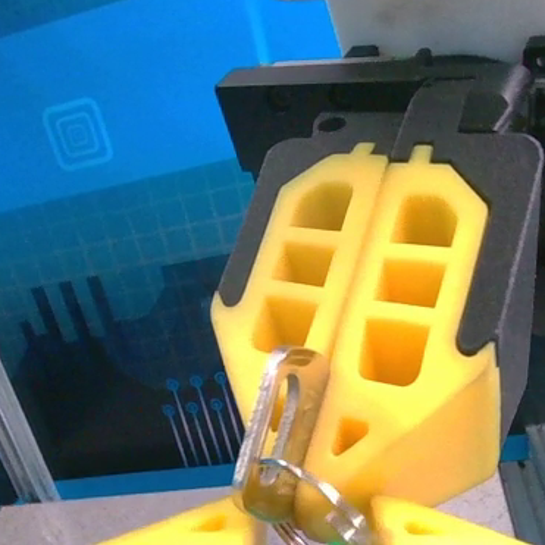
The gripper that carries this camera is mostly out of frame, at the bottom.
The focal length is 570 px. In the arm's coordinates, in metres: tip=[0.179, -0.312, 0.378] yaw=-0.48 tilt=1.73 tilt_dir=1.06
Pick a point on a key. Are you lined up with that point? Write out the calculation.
Key: pixel (275, 429)
Spot straight below the gripper: (314, 528)
Error right in the image ≈ -0.001 m
Error up in the image ≈ -0.002 m
Image right, in the arm's axes = (cos(yaw), sin(yaw)) = (cos(-0.48), sin(-0.48)) = (0.887, -0.462)
Image up, in the arm's axes = (-sin(yaw), cos(yaw)) = (0.462, 0.887)
Move = error right × image right + error up × image up = -0.001 × (0.887, -0.462) + (-0.002) × (0.462, 0.887) = (-0.002, -0.001) m
Goal = tip + move = (0.179, -0.312) + (-0.002, -0.001) = (0.177, -0.313) m
Distance to move = √((-0.002)² + (-0.001)²) = 0.002 m
Lined up (within 0.02 m)? 0.002 < 0.02, so yes
